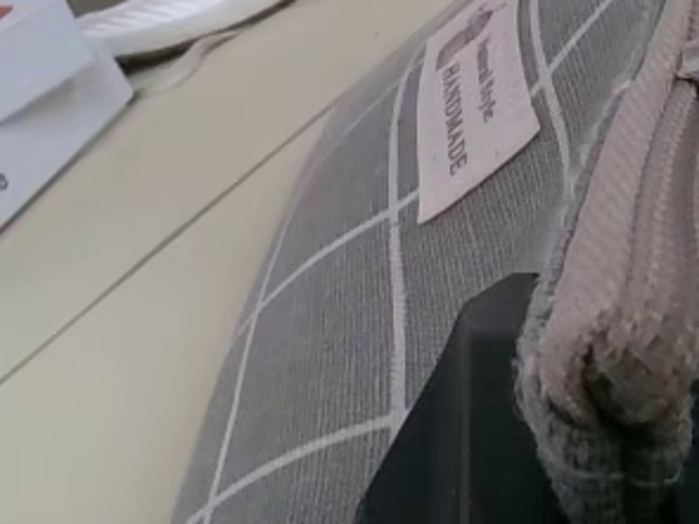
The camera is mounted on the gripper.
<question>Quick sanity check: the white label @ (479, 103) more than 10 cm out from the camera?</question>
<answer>yes</answer>
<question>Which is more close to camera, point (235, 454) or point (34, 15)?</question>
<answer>point (235, 454)</answer>
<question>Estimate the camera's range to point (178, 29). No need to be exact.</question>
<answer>39 cm</answer>
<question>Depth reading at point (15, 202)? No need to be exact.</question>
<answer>32 cm</answer>
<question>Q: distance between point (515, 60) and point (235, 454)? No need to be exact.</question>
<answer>7 cm</answer>
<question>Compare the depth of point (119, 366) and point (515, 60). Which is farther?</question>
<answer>point (119, 366)</answer>
